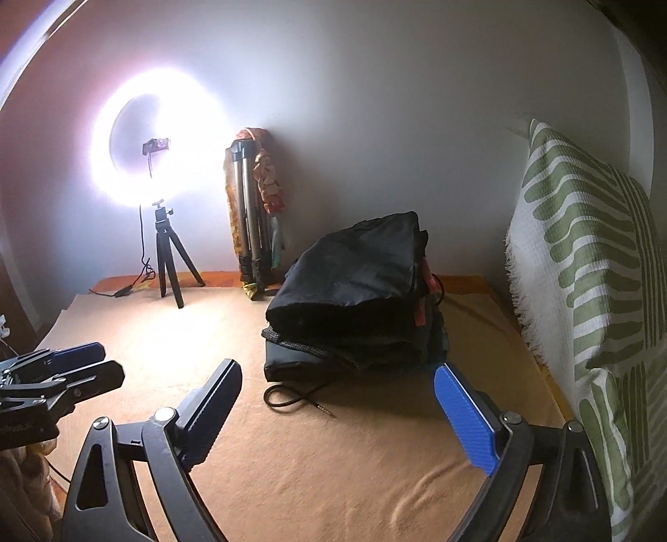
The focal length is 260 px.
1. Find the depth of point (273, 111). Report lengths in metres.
around 0.393 m
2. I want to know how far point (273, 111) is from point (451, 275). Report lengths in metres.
around 0.538 m
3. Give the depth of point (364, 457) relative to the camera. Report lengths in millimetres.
around 235 mm
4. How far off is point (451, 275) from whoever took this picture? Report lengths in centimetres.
around 58.1 cm
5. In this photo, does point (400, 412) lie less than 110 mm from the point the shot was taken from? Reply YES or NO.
NO
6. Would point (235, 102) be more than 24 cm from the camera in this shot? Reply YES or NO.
YES
